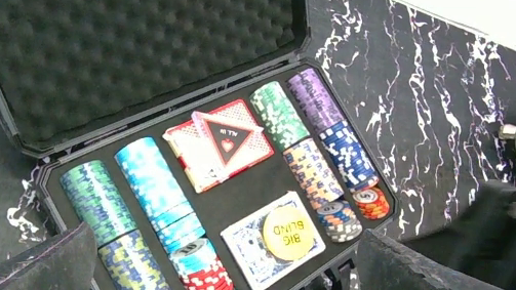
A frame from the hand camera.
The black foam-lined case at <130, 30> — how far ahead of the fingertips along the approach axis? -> 28.0 centimetres from the fingertips.
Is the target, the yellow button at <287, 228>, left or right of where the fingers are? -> Right, no doubt.
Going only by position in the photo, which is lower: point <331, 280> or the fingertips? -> Point <331, 280> is lower in the photo.
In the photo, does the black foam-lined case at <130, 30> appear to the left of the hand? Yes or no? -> Yes
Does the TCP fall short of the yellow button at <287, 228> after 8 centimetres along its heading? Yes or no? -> Yes
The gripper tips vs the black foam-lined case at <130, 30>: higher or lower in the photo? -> The gripper tips are lower in the photo.
